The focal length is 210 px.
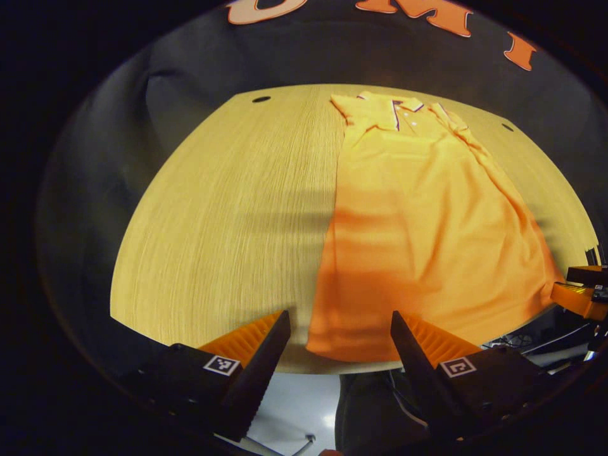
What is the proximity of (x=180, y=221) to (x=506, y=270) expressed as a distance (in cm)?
44.9

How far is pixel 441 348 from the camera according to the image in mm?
72

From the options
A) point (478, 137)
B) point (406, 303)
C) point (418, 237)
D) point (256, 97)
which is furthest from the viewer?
point (256, 97)

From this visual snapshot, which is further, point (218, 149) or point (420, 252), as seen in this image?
point (218, 149)

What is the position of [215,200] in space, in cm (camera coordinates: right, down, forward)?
(-13.2, -4.5, 27.5)

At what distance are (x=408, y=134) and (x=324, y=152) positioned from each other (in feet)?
0.549

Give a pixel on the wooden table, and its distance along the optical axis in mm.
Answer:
[220,221], 252 mm

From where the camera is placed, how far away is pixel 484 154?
9.80 inches

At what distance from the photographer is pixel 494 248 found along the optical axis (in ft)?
0.537

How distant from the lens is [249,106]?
467 millimetres

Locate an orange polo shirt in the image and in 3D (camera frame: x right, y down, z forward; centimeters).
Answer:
(423, 221), at (13.8, -0.9, 20.6)

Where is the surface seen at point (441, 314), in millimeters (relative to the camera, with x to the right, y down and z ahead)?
(129, 97, 146)

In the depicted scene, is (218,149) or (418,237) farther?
(218,149)

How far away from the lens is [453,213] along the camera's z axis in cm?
20.2

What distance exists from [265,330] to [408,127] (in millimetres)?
424

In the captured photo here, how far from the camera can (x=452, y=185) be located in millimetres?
225

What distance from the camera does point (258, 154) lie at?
318 millimetres

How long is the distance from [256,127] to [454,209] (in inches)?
15.89

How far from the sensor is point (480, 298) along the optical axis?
140mm
